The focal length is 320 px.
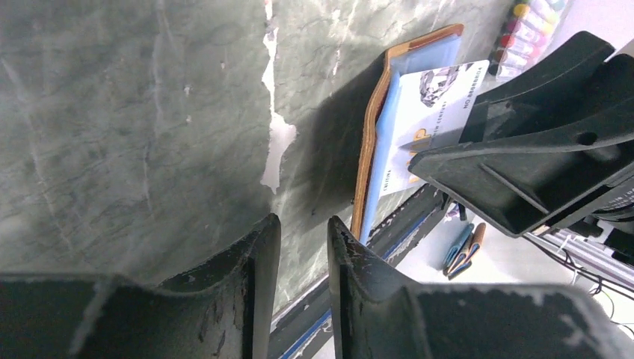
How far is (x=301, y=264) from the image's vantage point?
0.207 meters

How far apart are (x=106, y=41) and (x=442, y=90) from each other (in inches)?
5.80

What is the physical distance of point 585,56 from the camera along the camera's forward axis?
174 millimetres

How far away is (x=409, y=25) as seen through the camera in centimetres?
16.7

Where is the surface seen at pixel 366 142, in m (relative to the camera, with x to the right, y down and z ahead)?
(0.025, -0.020, 0.162)

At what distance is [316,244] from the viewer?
209 mm

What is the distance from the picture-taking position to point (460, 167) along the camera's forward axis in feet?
0.562

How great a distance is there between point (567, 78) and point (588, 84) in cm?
1.4

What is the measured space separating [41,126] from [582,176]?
0.221 m

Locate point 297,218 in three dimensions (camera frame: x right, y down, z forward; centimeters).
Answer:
(-1.0, 2.0, 17.5)

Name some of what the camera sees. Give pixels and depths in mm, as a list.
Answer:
- white credit card [440, 97]: 169 mm

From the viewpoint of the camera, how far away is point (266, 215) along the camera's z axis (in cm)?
15.2

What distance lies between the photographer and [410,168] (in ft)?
0.567

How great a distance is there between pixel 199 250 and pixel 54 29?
0.285ft

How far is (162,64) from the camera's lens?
0.085 meters

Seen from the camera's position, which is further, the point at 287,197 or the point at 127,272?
the point at 287,197

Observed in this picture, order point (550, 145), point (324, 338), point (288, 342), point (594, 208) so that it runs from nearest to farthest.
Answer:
point (550, 145) < point (594, 208) < point (288, 342) < point (324, 338)

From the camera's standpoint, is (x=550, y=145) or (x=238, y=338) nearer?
(x=238, y=338)
